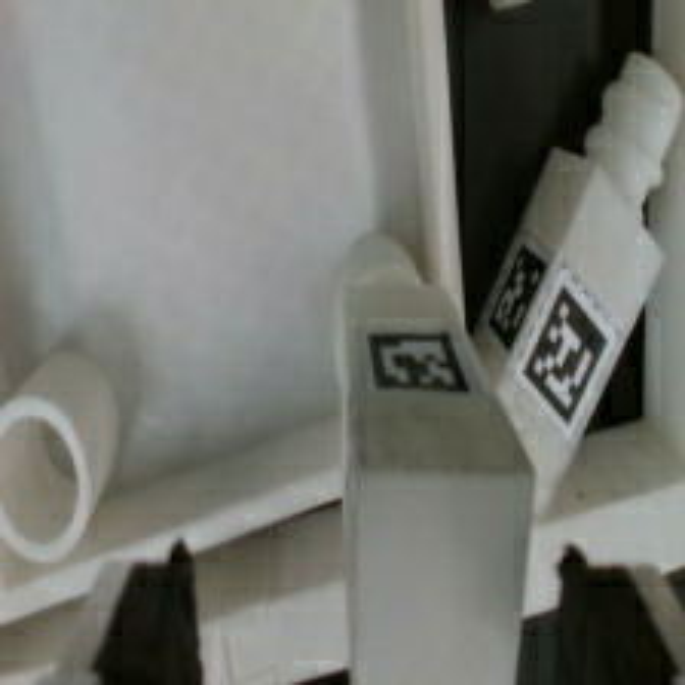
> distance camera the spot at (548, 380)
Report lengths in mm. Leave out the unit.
159
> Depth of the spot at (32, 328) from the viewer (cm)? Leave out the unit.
16.9
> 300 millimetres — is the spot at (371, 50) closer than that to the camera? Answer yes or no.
yes
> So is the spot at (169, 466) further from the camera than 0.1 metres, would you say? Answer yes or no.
yes
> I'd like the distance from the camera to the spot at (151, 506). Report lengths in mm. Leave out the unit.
171
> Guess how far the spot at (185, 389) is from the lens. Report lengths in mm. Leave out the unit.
177
